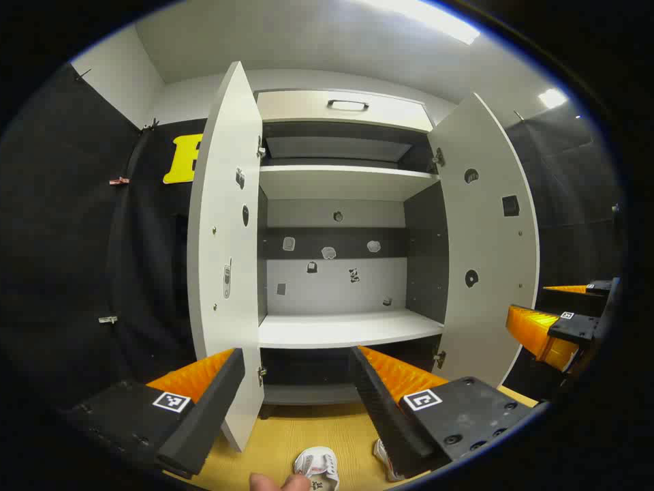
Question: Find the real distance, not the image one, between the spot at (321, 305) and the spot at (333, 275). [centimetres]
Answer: 11.8 cm

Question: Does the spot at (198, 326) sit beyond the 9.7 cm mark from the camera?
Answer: yes

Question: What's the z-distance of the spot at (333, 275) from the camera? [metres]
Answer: 0.707 m

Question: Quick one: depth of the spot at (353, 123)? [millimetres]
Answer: 512 mm

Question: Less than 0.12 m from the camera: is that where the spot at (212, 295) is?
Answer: no

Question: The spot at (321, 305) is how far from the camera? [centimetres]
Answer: 69.5 cm

